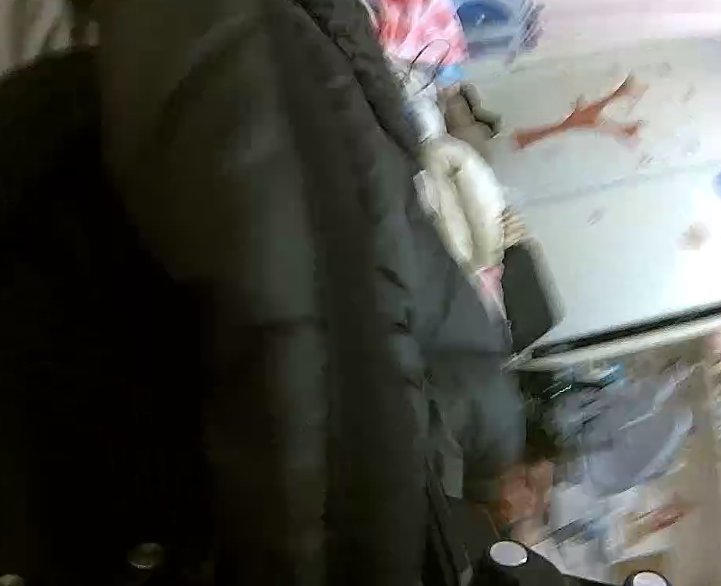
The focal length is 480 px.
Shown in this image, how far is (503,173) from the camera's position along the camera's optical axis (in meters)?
1.940

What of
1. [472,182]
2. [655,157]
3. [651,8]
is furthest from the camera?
[655,157]

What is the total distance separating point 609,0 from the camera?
4.539 feet

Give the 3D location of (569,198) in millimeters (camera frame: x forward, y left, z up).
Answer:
(1835, -862, 407)

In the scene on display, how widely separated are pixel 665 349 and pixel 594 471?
117.7 cm

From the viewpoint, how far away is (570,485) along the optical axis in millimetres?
1117

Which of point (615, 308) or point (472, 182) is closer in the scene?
point (472, 182)

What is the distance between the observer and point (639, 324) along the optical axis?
65.57 inches

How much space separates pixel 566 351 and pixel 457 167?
41.92 inches

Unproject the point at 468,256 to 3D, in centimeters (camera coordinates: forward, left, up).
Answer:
(105.7, -24.2, 8.3)

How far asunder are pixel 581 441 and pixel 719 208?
1266 mm

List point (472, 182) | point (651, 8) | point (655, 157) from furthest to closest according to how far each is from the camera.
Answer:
point (655, 157) → point (651, 8) → point (472, 182)

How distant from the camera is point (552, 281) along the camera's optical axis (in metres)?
1.821

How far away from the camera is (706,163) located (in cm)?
162.3

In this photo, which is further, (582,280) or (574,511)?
(582,280)

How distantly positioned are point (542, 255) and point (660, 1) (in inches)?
47.94

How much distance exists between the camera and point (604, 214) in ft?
5.829

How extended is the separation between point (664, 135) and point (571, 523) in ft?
5.309

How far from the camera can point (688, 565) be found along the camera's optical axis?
70.21 inches

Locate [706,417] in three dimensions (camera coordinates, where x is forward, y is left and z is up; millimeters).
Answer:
(1826, -1691, -534)

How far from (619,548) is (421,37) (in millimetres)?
2439

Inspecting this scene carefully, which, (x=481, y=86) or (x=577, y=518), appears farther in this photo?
(x=481, y=86)

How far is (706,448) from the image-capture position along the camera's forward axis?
1822 millimetres
